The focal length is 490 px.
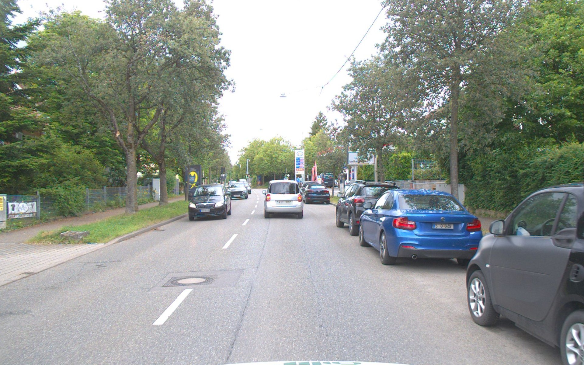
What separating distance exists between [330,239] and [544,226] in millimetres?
8777

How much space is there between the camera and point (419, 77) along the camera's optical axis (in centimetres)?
1409

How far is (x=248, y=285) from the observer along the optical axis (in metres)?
7.39

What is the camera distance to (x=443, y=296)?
22.0 ft

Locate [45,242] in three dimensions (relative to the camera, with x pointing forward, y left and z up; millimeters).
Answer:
(13053, 6679, -1598)

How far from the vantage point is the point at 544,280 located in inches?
169

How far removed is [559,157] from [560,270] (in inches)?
451

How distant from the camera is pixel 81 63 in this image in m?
20.1

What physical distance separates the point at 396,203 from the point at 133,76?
18228mm

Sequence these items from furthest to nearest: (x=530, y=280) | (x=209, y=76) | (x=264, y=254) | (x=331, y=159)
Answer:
1. (x=331, y=159)
2. (x=209, y=76)
3. (x=264, y=254)
4. (x=530, y=280)

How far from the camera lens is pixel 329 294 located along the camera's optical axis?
6.83 meters

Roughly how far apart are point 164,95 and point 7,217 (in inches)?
281

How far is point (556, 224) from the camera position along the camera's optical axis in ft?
14.2

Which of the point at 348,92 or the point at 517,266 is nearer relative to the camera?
the point at 517,266

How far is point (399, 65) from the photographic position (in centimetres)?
1414

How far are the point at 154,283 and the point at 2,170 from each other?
13.2 meters

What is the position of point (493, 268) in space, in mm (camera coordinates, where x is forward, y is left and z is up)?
(5282, -2115, -907)

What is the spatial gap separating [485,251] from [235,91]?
1780 cm

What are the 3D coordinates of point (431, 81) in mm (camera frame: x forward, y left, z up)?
(13724, -3751, 2603)

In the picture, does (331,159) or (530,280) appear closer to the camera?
(530,280)

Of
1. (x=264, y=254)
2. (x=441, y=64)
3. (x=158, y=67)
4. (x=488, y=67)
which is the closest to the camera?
(x=264, y=254)

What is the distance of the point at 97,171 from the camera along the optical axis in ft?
91.6

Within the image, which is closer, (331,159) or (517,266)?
(517,266)
